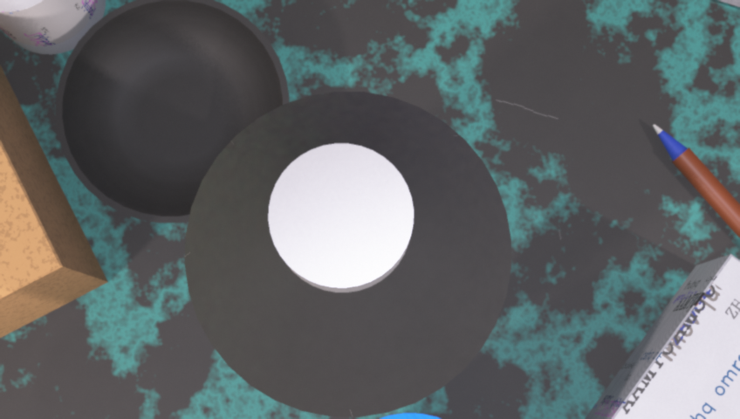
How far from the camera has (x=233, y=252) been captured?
0.304 meters

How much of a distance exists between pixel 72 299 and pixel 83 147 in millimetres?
69

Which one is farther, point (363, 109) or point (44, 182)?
point (44, 182)

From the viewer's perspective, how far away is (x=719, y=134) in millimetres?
575

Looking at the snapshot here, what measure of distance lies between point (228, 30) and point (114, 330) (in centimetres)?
14.5

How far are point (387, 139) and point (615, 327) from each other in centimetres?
28.8

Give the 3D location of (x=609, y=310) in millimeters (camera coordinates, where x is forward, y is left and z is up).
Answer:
(565, -108, -46)

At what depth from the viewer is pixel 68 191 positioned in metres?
0.572

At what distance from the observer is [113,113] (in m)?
0.572

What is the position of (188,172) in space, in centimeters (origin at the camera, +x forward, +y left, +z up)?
(56.9, 8.3, 1.7)

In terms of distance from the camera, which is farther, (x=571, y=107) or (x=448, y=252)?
(x=571, y=107)

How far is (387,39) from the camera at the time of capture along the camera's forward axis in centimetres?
58.1

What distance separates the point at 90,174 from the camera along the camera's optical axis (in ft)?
1.810

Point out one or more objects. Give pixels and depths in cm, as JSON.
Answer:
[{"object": "bottle", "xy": [347, 254], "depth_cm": 25.6}]

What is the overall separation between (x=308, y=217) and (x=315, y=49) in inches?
13.10

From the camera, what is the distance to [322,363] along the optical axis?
307 millimetres

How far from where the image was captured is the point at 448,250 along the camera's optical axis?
0.299 m

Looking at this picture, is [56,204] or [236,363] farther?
[56,204]
